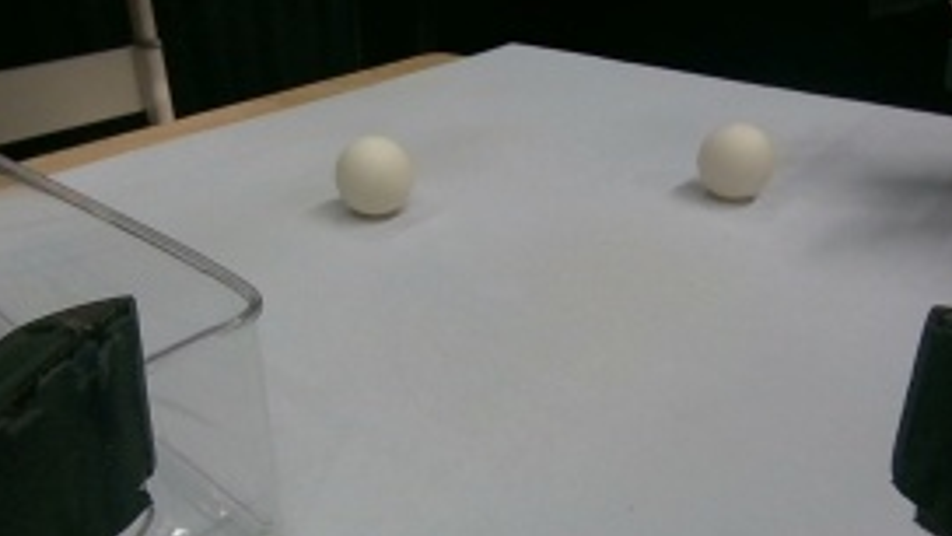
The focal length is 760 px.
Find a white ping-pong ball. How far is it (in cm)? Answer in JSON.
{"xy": [736, 152], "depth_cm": 39.5}
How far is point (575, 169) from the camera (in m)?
0.457
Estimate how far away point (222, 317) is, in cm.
17.9
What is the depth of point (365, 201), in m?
0.381
